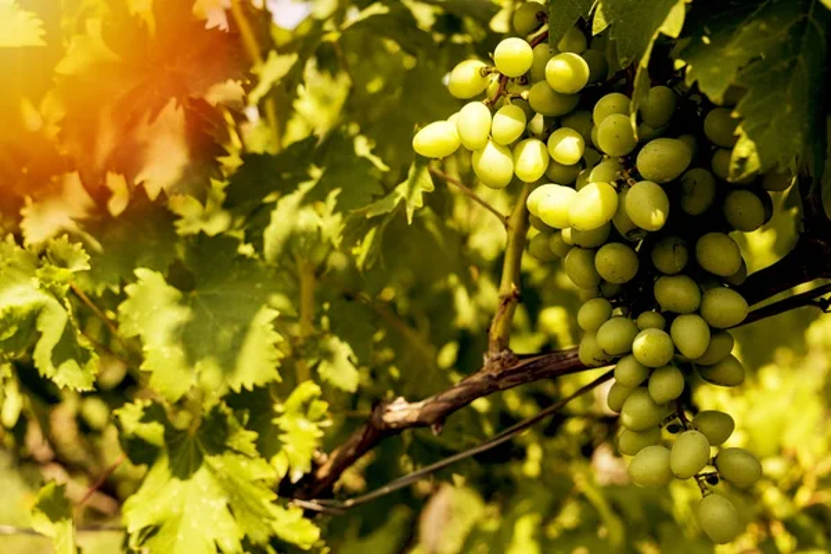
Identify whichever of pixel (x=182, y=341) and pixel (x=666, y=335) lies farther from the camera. Pixel (x=182, y=341).
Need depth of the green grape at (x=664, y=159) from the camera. 0.531 m.
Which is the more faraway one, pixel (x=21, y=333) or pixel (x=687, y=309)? Pixel (x=21, y=333).
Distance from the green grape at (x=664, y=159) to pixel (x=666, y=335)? 0.070 m.
